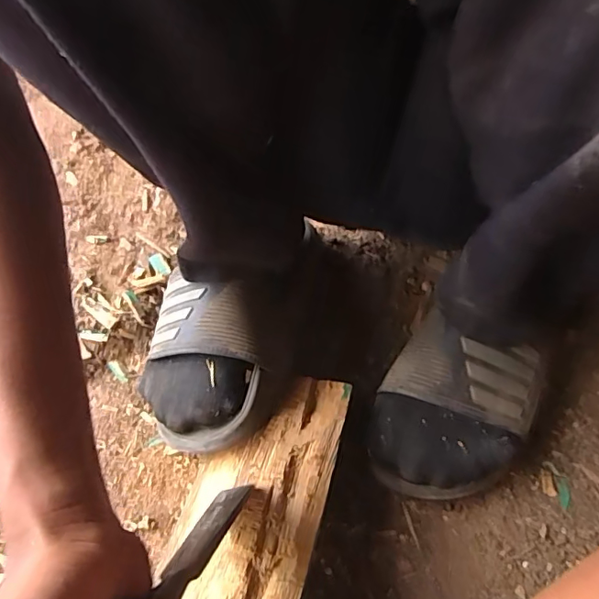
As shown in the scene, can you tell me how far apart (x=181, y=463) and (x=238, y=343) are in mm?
107

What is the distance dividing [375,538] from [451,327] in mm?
161

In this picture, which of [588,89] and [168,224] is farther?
[168,224]

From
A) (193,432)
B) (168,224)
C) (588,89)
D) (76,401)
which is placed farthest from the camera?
(168,224)

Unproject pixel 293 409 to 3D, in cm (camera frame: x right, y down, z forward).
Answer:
(-0.5, 8.2, 36.0)

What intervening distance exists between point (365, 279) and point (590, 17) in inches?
15.54

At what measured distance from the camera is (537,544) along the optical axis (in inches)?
13.37

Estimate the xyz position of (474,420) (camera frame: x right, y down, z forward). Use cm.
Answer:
(12.3, 8.9, 36.1)

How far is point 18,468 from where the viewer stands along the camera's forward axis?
0.188 m

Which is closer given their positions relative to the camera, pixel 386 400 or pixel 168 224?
pixel 386 400

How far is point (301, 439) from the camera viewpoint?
343mm

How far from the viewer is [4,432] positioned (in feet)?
0.641

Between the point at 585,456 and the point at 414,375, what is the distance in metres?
0.149

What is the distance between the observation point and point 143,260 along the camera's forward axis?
0.511 metres

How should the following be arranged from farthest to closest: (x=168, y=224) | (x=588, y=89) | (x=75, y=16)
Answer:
(x=168, y=224) > (x=75, y=16) > (x=588, y=89)

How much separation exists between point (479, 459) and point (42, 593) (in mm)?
285

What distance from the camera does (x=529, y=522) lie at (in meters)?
0.350

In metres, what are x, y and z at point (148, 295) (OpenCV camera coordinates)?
(-0.140, 0.001, 0.473)

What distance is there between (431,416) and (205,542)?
18.6 cm

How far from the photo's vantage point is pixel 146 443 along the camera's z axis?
1.256ft

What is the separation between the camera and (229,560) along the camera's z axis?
0.916 feet

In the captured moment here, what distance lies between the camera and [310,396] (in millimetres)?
372
